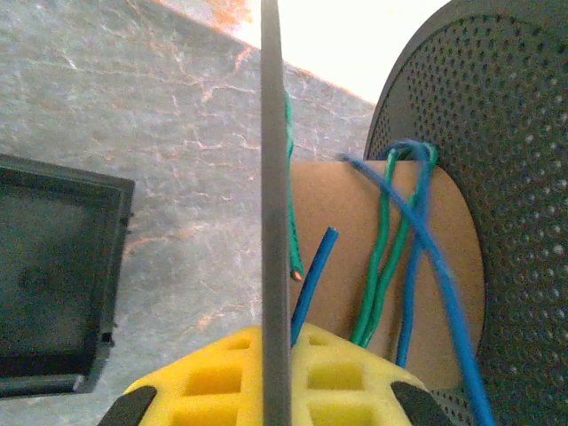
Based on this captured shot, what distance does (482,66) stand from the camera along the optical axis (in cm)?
11.8

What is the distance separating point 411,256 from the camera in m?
0.131

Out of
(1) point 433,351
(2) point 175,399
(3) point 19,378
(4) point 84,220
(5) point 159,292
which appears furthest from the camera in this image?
(5) point 159,292

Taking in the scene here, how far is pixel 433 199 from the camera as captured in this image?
5.38 inches

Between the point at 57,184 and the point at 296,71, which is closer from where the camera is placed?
the point at 57,184

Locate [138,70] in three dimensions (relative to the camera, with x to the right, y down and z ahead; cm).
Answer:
(-15.1, -15.3, 37.0)

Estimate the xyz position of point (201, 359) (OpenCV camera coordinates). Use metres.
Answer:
(-0.017, 0.031, 0.073)

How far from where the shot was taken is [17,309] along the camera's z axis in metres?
0.296

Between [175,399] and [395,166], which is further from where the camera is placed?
[395,166]

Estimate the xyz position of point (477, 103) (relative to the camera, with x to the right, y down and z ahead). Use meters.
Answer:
(0.070, -0.039, 0.122)

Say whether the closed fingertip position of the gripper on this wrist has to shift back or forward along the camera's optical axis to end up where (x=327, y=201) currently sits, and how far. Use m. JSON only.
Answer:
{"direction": "forward", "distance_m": 0.041}

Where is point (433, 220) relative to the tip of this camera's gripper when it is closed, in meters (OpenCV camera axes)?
(0.058, -0.032, 0.040)

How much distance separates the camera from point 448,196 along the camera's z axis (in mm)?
136

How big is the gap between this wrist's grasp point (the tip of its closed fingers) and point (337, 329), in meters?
0.039

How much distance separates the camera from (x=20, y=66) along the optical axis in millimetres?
314

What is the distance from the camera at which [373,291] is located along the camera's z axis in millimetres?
126

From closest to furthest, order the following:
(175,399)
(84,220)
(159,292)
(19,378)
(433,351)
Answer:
1. (175,399)
2. (433,351)
3. (19,378)
4. (84,220)
5. (159,292)

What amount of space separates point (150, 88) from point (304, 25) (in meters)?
0.194

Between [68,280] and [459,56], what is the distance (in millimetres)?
343

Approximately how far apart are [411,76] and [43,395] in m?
0.346

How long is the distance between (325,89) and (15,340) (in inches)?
18.35

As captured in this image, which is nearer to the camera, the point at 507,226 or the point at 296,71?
the point at 507,226

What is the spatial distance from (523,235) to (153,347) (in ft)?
1.139

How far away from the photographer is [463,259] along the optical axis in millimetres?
129

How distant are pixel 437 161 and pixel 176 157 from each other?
0.301 metres

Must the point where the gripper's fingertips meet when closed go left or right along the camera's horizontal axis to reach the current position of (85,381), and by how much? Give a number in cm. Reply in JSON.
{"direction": "left", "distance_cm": 15.8}

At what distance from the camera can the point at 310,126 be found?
0.491m
